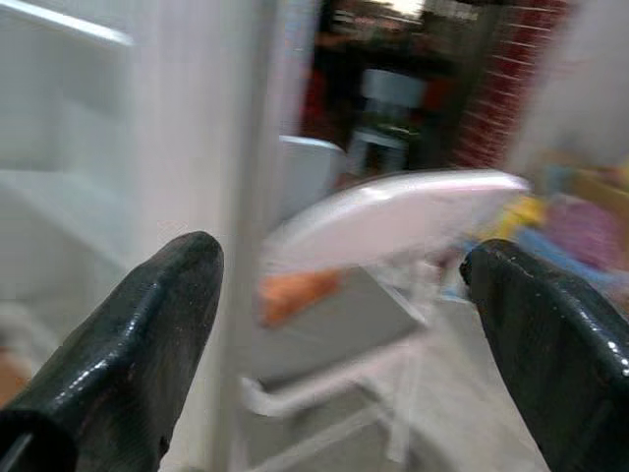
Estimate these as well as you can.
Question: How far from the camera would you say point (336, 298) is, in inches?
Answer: 29.9 inches.

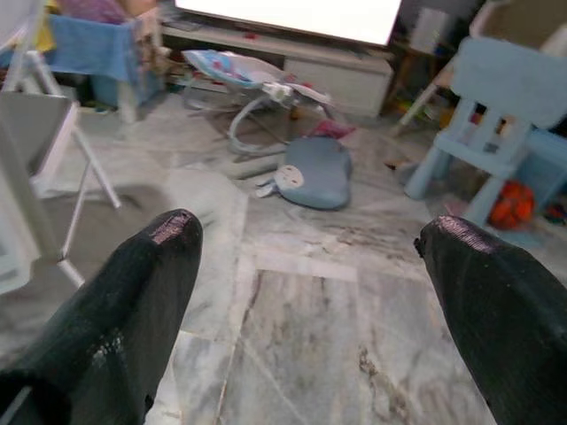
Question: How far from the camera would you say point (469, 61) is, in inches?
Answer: 46.2 inches.

